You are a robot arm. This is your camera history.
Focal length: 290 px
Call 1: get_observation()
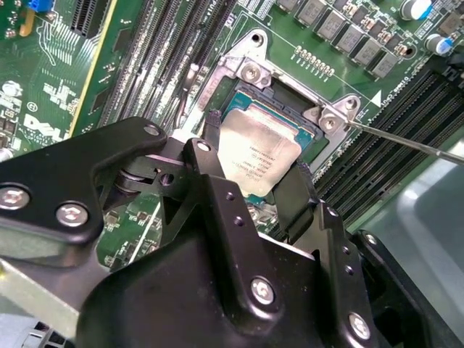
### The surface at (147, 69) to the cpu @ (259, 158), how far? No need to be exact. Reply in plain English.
The actual distance between the surface at (147, 69) and the cpu @ (259, 158) is close to 7 cm.

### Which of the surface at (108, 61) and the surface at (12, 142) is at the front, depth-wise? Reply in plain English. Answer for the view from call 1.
Of the surface at (12, 142) and the surface at (108, 61), the one nearer the lens is the surface at (108, 61).

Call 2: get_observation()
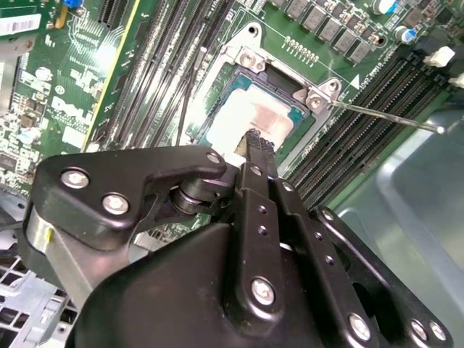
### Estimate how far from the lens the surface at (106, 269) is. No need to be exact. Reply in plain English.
Relative to the camera, the surface at (106, 269) sits at a depth of 6 cm.

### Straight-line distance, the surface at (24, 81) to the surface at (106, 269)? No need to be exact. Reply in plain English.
The distance separating the surface at (24, 81) and the surface at (106, 269) is roughly 16 cm.

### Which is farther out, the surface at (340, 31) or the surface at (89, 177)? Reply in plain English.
Of the two, the surface at (340, 31) and the surface at (89, 177), the farther is the surface at (340, 31).

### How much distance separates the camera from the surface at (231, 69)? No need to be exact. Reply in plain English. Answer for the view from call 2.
From the lens, the surface at (231, 69) is about 16 cm away.

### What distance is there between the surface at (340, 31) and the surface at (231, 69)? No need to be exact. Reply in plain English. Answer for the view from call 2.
The estimated distance from the surface at (231, 69) to the surface at (340, 31) is 6 cm.

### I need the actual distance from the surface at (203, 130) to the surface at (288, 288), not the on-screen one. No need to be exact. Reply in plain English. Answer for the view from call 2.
From the surface at (203, 130) to the surface at (288, 288) it is 12 cm.

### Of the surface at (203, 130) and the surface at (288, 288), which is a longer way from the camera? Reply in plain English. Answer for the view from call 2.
Comparing the surface at (203, 130) with the surface at (288, 288), the object at greater depth is the surface at (203, 130).

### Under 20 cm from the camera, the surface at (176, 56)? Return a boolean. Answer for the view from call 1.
True

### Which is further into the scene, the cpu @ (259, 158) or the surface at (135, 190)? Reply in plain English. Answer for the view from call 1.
Of the cpu @ (259, 158) and the surface at (135, 190), the camera is farther from the cpu @ (259, 158).

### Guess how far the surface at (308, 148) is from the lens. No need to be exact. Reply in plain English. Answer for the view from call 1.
From the lens, the surface at (308, 148) is about 15 cm away.

